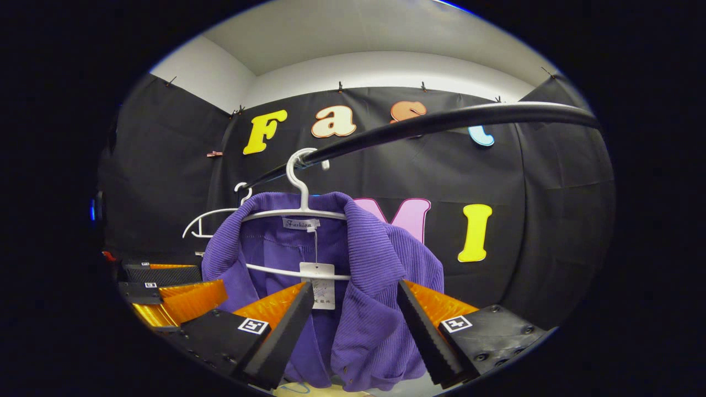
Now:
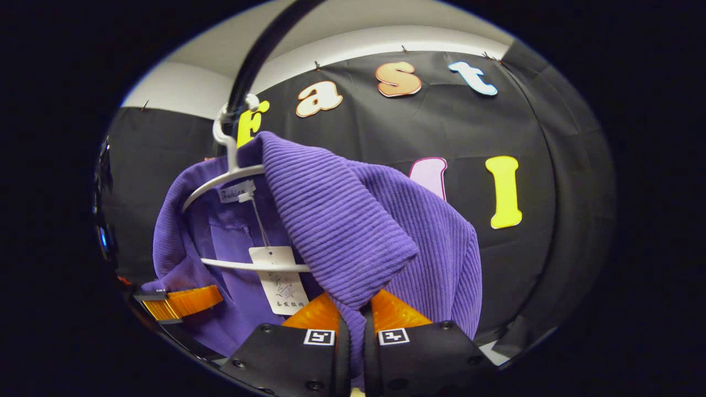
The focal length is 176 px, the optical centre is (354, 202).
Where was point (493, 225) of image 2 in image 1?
[459, 259]
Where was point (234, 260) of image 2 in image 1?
[281, 268]
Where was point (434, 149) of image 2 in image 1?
[423, 191]
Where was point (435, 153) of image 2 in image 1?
[423, 194]
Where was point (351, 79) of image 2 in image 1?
[367, 109]
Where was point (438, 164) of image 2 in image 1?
[423, 205]
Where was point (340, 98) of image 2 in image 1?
[353, 127]
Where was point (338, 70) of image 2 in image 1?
[358, 97]
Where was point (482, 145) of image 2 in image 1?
[465, 192]
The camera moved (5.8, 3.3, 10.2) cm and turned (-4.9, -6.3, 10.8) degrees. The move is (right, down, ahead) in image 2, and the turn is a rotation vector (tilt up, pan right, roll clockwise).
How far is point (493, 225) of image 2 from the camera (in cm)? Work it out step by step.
In image 1: (459, 259)
Lens distortion: too large to triangulate
Depth ~ 43.5 cm
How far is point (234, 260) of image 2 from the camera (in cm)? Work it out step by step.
In image 1: (281, 268)
Lens distortion: too large to triangulate
Depth ~ 13.1 cm
